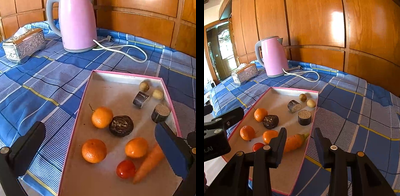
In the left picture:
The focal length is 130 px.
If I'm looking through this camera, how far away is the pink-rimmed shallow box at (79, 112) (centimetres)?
23
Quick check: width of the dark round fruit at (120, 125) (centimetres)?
4
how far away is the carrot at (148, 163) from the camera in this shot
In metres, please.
0.16
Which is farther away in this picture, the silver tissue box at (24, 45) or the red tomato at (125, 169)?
silver tissue box
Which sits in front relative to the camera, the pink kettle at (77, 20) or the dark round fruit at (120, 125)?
dark round fruit
